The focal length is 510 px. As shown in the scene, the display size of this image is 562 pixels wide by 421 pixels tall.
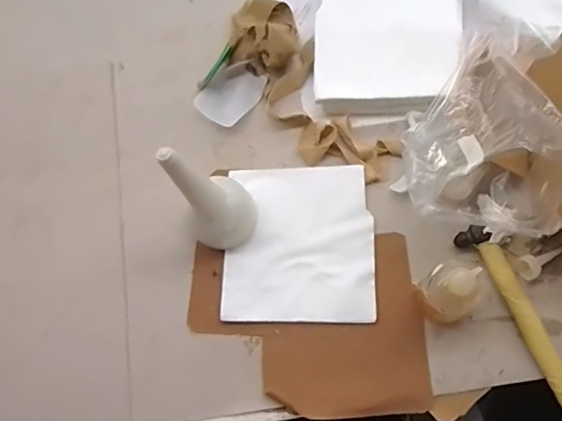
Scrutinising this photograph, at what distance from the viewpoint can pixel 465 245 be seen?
2.051ft

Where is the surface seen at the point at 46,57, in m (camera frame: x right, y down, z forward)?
(-0.335, -0.219, 0.780)

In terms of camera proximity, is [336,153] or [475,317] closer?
[475,317]

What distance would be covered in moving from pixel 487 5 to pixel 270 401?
1.945 ft

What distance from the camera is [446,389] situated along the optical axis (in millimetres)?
588

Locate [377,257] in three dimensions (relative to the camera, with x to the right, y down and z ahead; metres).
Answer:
(0.127, 0.062, 0.642)

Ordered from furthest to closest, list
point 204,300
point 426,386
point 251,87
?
1. point 251,87
2. point 204,300
3. point 426,386

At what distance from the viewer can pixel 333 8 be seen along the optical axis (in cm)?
73.9

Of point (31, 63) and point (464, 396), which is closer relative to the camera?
point (464, 396)

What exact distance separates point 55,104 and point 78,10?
0.151 meters

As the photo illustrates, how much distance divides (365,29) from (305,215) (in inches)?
11.26

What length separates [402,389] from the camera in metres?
0.584

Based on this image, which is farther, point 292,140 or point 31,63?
point 31,63

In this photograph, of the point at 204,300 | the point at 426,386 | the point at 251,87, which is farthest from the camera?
the point at 251,87

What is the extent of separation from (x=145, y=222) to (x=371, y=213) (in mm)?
303

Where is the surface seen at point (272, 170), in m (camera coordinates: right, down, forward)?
(-0.008, -0.052, 0.694)

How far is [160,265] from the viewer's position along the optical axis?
67.8cm

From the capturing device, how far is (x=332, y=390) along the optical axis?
1.959ft

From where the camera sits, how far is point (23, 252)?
0.704 metres

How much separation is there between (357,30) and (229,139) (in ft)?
0.787

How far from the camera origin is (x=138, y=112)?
74.5 centimetres

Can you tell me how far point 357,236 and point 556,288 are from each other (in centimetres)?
26.1

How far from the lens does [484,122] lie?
1.790ft
